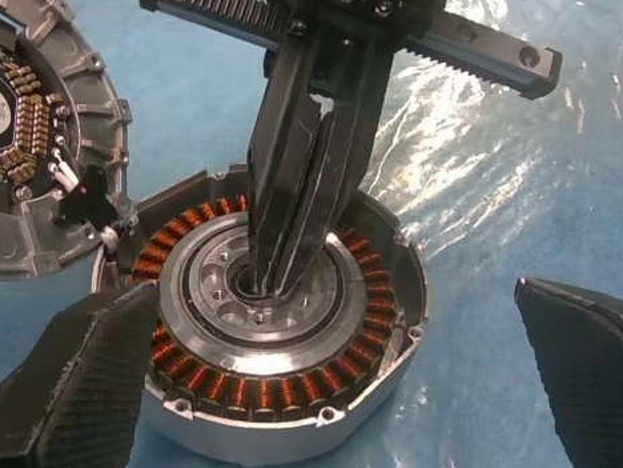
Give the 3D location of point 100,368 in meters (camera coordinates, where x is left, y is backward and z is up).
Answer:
(0.030, -0.072, -0.019)

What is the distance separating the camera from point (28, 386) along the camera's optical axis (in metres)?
0.06

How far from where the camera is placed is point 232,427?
113 millimetres

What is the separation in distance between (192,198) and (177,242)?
0.02 metres

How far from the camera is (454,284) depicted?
18.6cm

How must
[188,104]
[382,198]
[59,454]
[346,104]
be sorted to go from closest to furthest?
[59,454] < [346,104] < [382,198] < [188,104]

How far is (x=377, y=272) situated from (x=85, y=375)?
0.10 metres

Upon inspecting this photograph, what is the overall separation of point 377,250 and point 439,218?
2.30 inches

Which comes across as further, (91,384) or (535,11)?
(535,11)

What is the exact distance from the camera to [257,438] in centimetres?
11.7

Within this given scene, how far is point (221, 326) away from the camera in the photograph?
0.14 metres

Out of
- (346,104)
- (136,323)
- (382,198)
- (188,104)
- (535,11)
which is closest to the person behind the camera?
(136,323)

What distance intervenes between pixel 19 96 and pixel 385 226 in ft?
0.36

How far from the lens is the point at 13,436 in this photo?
0.181 feet

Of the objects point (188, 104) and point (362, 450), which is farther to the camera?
point (188, 104)

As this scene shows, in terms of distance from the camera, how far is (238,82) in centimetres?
27.4

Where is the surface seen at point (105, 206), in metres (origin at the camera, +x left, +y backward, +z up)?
(0.059, -0.145, 0.008)

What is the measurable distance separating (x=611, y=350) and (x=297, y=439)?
0.07 metres

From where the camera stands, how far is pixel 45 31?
14.3 centimetres

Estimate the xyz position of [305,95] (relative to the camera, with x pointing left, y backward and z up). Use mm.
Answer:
(2, -136, 36)

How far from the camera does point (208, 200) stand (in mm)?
173

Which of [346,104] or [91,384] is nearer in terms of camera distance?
[91,384]
